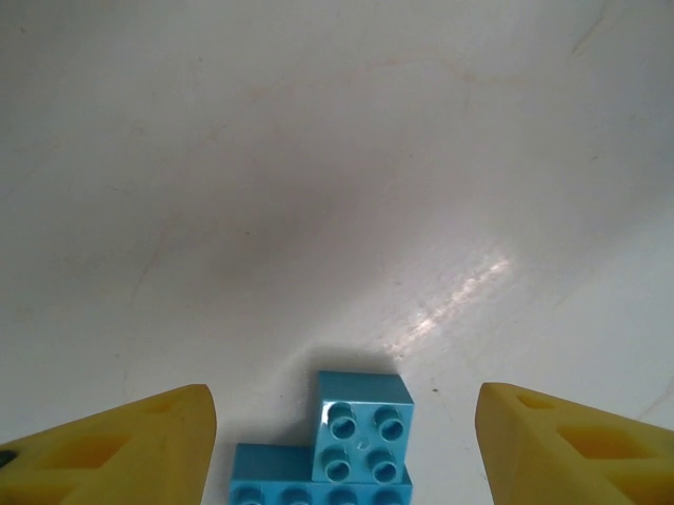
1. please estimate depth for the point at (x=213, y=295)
5.6 in.
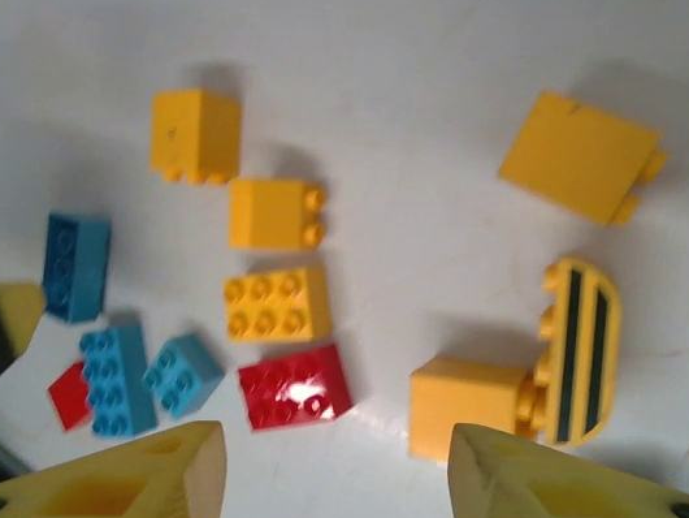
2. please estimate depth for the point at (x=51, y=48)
13.1 in.
